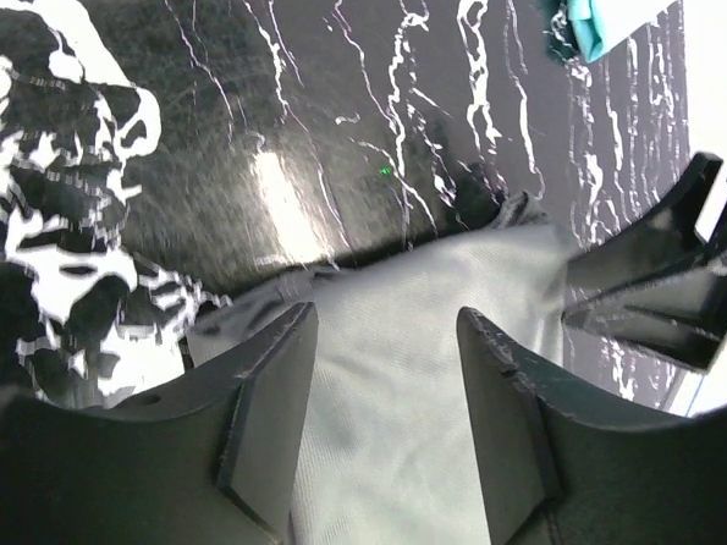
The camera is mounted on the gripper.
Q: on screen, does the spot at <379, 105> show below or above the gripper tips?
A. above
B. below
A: A
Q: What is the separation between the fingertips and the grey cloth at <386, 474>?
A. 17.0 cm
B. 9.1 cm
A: B
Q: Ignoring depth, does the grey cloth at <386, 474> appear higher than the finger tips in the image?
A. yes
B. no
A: B
